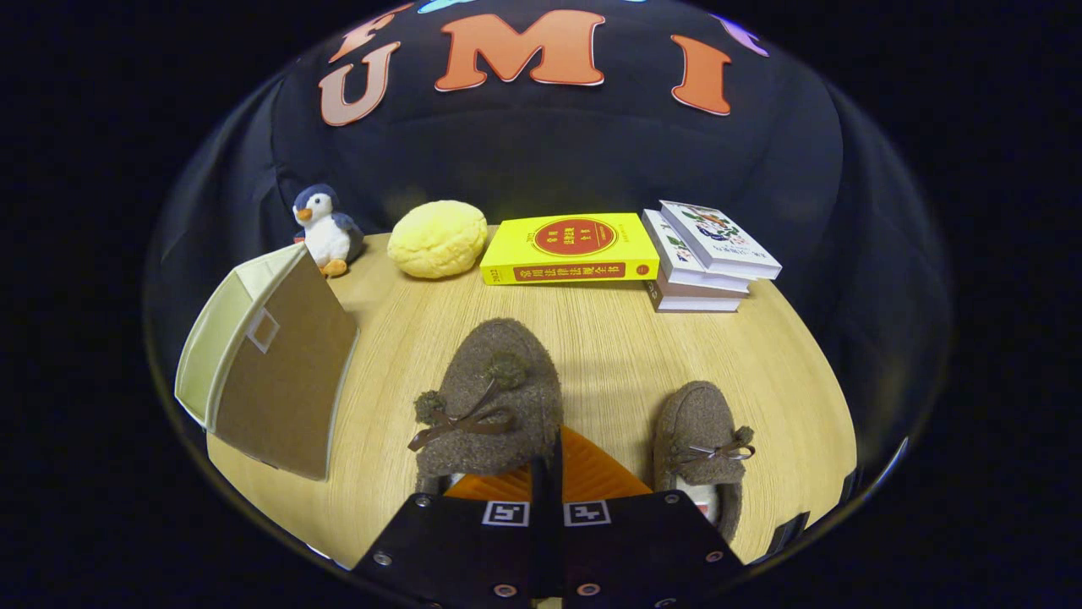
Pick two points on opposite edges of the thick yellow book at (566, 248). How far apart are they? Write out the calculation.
True size ≈ 26.1 cm
Edges: (486, 251), (653, 245)
Apparent size = √((653 - 486)² + (251 - 245)²) = 167 px
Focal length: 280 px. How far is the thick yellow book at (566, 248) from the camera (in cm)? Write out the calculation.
Distance = focal length · true size / apparent size = 280 · 26.1 / 167 = 43.8 cm
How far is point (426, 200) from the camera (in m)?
0.62
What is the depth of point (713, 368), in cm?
30.4
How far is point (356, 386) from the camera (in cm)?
26.6
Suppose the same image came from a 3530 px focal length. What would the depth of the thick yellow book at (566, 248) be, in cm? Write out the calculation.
Distance = focal length · true size / apparent size = 3530 · 26.1 / 167 = 551.7 cm
